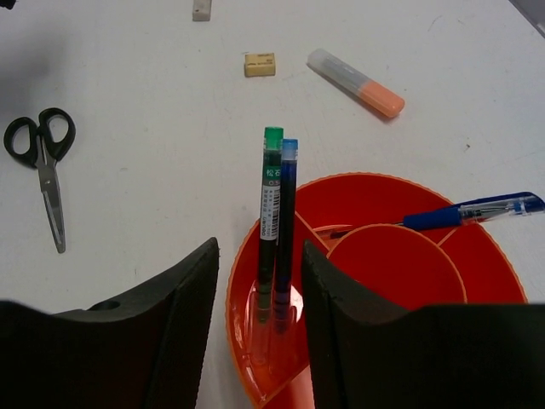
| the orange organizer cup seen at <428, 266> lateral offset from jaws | right: 3 inches |
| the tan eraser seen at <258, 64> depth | 14 inches |
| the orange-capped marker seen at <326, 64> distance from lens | 14 inches |
